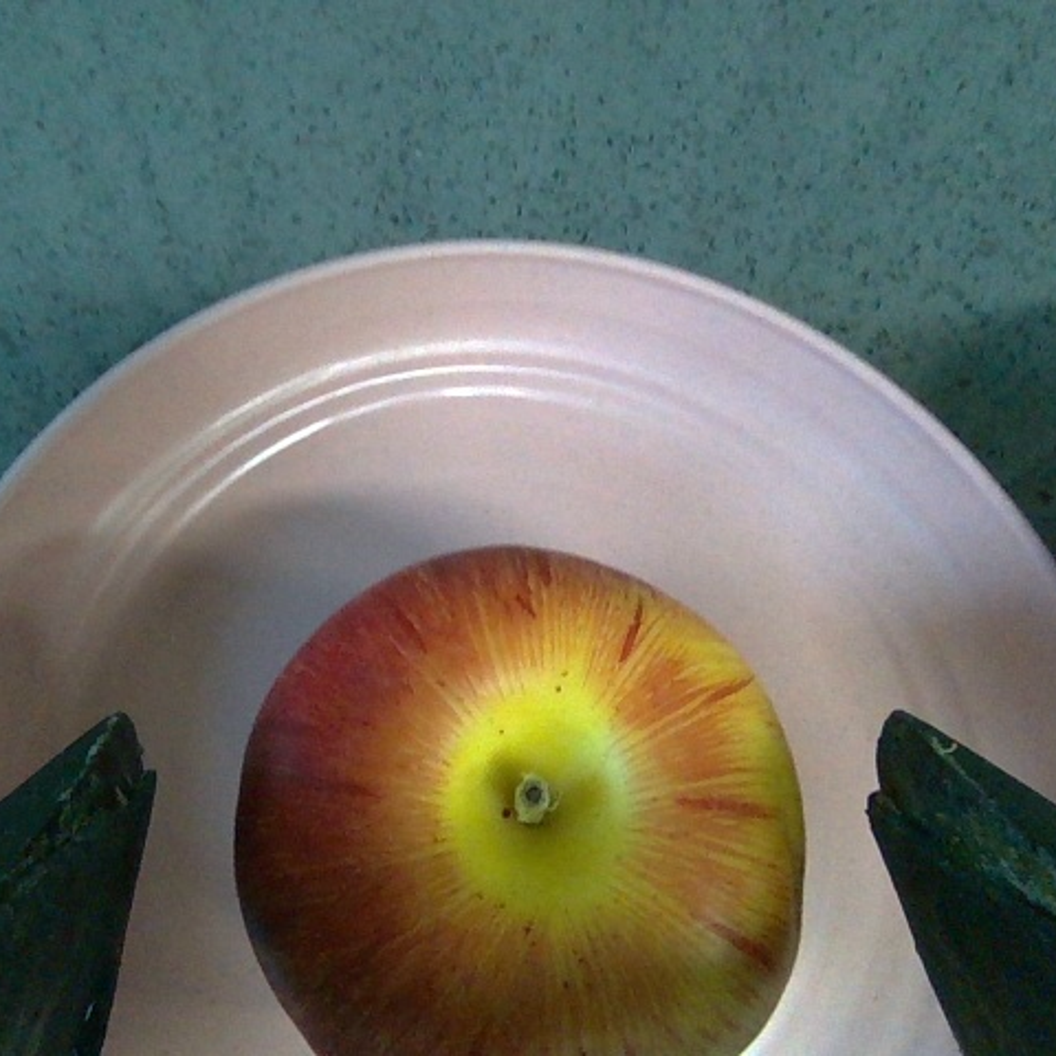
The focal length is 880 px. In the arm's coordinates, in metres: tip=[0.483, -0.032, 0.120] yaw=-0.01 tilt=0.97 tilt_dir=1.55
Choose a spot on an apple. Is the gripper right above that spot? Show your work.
Apple: pixel (520, 808)
Going straight down, the gripper lands at: (492, 724)
Offset right in the image: about 0.003 m
Offset up in the image: about -0.010 m
Image right, in the arm's axes = (cos(yaw), sin(yaw)) = (cos(-0.01), sin(-0.01)) = (1.000, -0.010)
Image up, in the arm's axes = (-sin(yaw), cos(yaw)) = (0.010, 1.000)
Move = offset right * image right + offset up * image up = 0.003 * (1.000, -0.010) + (-0.010) * (0.010, 1.000) = (0.003, -0.010) m
New position = tip + move = (0.483, -0.032) + (0.003, -0.010) = (0.486, -0.042) m
Length of the move = sqrt(0.003^2 + (-0.010)^2) = 0.010 m
Lined up (within 0.02 m)? 0.010 < 0.02, so yes
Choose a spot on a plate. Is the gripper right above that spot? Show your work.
Plate: pixel (379, 412)
Going straight down, the gripper lands at: (492, 724)
Offset right in the image: about -0.015 m
Offset up in the image: about 0.077 m
Image right, in the arm's axes = (cos(yaw), sin(yaw)) = (cos(-0.01), sin(-0.01)) = (1.000, -0.010)
Image up, in the arm's axes = (-sin(yaw), cos(yaw)) = (0.010, 1.000)
Move = offset right * image right + offset up * image up = -0.015 * (1.000, -0.010) + 0.077 * (0.010, 1.000) = (-0.014, 0.077) m
New position = tip + move = (0.483, -0.032) + (-0.014, 0.077) = (0.469, 0.045) m
Length of the move = sqrt((-0.014)^2 + 0.077^2) = 0.078 m
Lined up (within 0.02 m)? 0.078 >= 0.02, so no
